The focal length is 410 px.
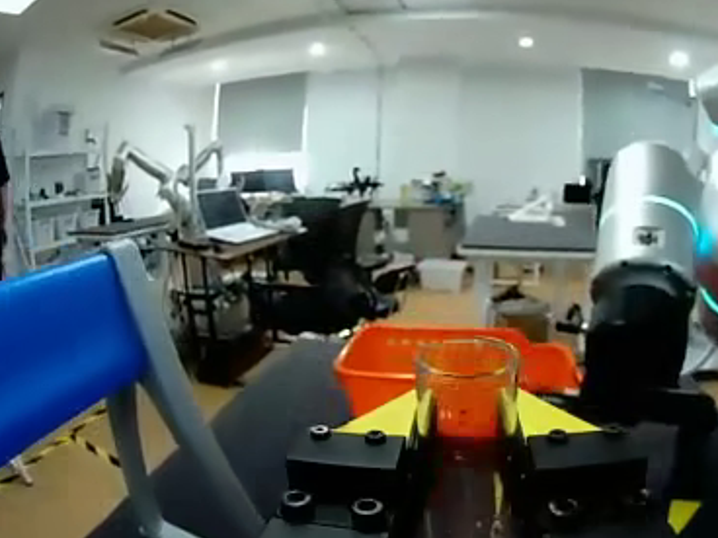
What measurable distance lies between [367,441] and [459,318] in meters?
3.04

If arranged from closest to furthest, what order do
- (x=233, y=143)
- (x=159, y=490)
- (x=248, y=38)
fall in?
(x=159, y=490) → (x=248, y=38) → (x=233, y=143)

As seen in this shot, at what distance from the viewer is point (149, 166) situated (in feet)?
7.84

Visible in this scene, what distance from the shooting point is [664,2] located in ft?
7.15

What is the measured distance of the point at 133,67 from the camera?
4.14m

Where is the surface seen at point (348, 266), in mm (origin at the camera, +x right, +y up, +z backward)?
(-52, 13, -2011)

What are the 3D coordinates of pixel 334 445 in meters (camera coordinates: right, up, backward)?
(-0.007, -0.040, -0.088)

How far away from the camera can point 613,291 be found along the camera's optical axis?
0.24 meters

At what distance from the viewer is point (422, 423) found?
0.10 meters

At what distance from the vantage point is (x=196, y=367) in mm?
2299

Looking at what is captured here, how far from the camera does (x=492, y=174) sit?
4.76 metres

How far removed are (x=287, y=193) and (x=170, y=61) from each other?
235.8cm

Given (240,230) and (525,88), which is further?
(525,88)

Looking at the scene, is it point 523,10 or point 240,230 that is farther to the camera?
point 523,10

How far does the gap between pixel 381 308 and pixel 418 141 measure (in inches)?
133.34

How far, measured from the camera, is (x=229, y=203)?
234.5 centimetres

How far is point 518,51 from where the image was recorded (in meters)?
4.01

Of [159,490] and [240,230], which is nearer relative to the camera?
[159,490]

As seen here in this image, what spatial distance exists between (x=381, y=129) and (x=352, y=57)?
1.00 meters

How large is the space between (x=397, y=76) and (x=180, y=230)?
3473 mm

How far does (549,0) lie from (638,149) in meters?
3.47

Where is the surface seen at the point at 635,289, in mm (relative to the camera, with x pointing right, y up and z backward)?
(183, -17, -234)

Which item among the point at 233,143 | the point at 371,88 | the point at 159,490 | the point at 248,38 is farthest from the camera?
the point at 233,143
